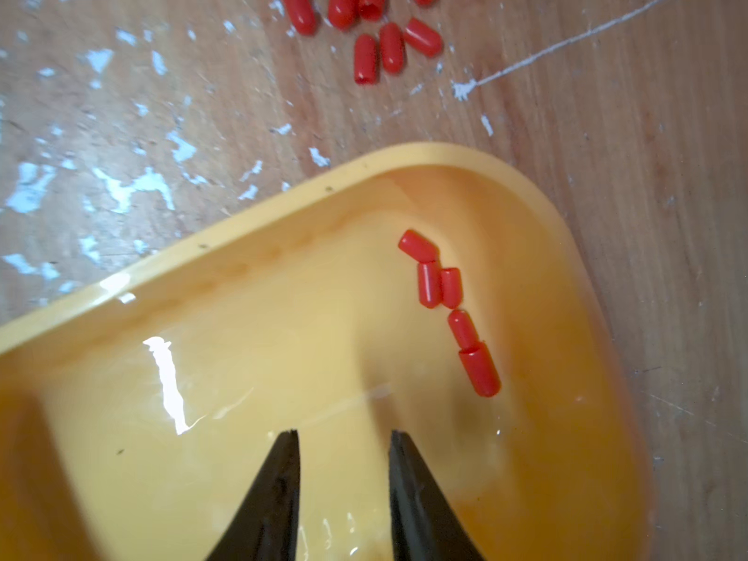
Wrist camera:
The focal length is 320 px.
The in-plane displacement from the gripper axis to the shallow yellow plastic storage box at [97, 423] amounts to 11.8 centimetres left and 3.3 centimetres down.
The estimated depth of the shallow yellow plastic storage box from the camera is 14.4 centimetres.
